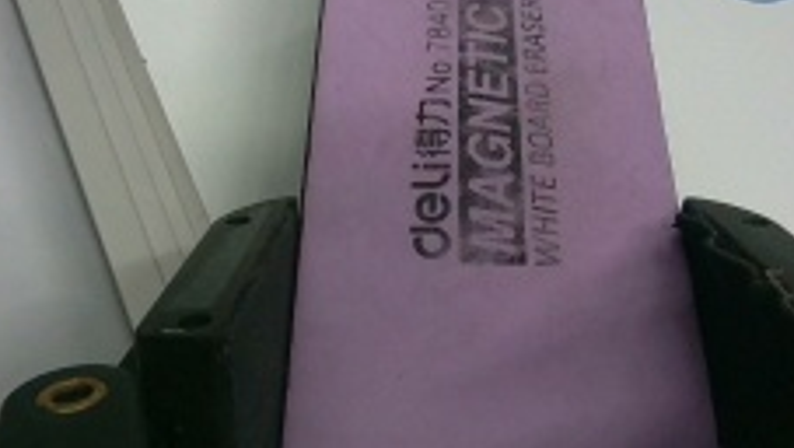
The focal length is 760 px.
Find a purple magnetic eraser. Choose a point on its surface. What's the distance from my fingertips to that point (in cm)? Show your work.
Where the fingertips would meet: pixel (485, 274), depth ≈ 11.2 cm
Purple magnetic eraser: pixel (501, 425), depth ≈ 8.1 cm
Ahead = object depth − fingertip depth = 8.1 − 11.2 = -3.1 cm
Right of the fingertips ≈ -0.1 cm
Down from the fingertips ≈ 1.4 cm
Total distance = √(ahead² + right² + down²) = √((-3.1)² + (-0.1)² + 1.4²) = 3.4 cm
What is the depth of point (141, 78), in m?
0.136
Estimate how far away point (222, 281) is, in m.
0.075
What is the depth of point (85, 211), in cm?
13.3
